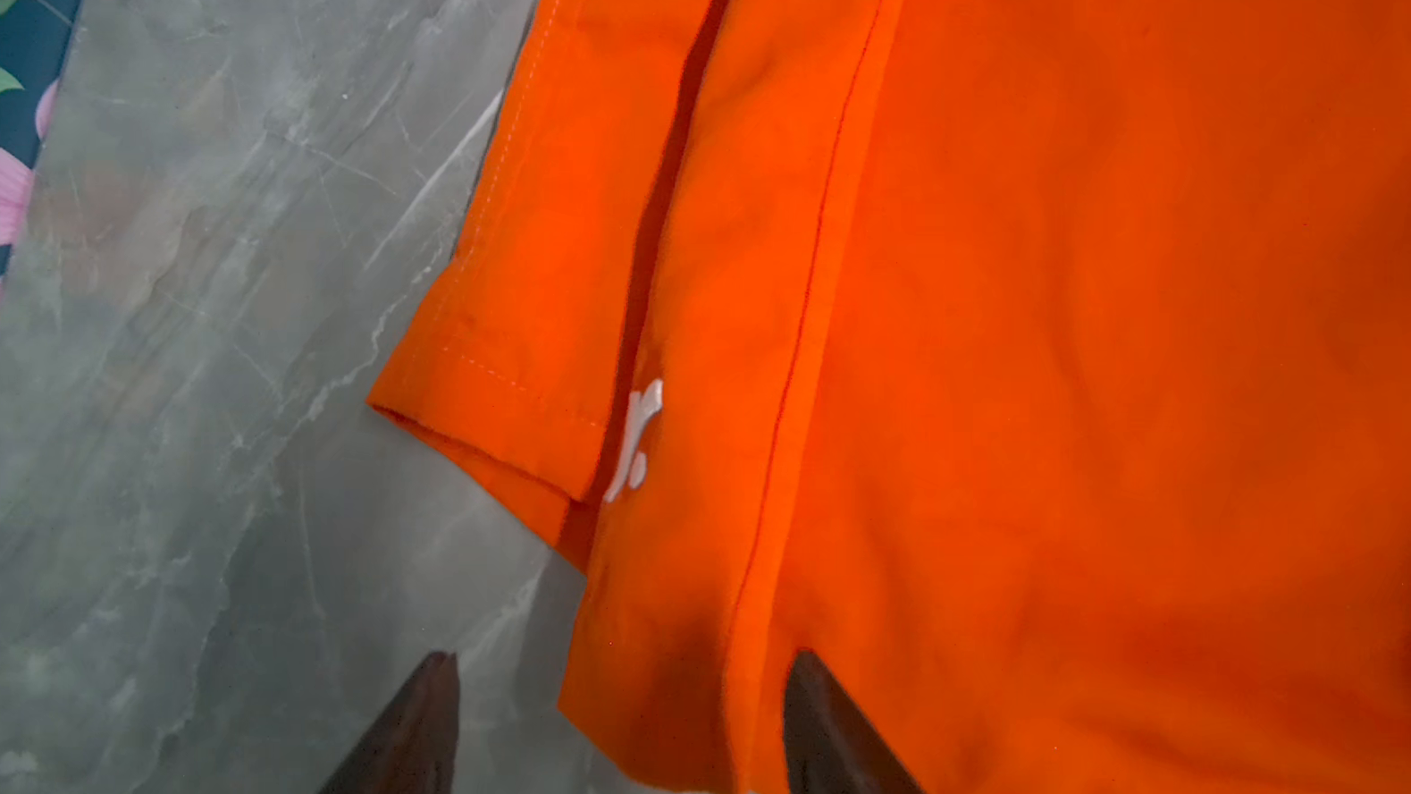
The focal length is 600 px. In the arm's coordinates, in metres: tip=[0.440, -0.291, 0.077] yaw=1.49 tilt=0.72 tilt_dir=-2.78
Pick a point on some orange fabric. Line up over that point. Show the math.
Orange fabric: at (1007, 143)
Where the gripper would land: (673, 635)
Error right in the image ~ 0.073 m
Error up in the image ~ 0.096 m
Image right, in the arm's axes = (cos(yaw), sin(yaw)) = (cos(1.49), sin(1.49)) = (0.081, 0.997)
Image up, in the arm's axes = (-sin(yaw), cos(yaw)) = (-0.997, 0.081)
Move = error right * image right + error up * image up = 0.073 * (0.081, 0.997) + 0.096 * (-0.997, 0.081) = (-0.090, 0.081) m
New position = tip + move = (0.440, -0.291) + (-0.090, 0.081) = (0.350, -0.210) m
Length of the move = sqrt((-0.090)**2 + 0.081**2) = 0.121 m
Already lined up (within 0.02 m)? 0.121 >= 0.02, so no
